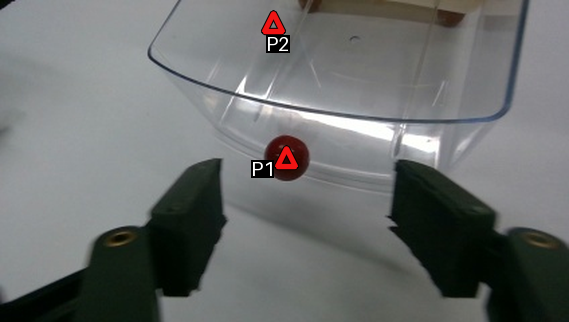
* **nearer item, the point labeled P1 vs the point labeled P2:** point labeled P1
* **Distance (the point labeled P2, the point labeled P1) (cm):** 15
